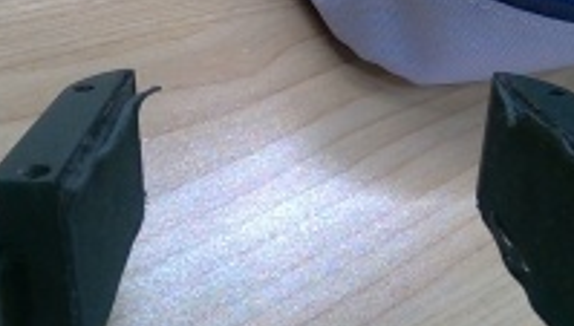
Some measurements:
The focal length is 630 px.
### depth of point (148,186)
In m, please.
Looks like 0.136m.

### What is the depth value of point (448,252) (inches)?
I'd say 5.9in.

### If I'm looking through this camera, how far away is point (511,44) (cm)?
15.2cm, roughly.

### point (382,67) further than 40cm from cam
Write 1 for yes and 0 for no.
0

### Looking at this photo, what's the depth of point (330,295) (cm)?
The camera is 13.5cm from point (330,295).

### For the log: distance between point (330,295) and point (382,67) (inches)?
It's about 2.4in.

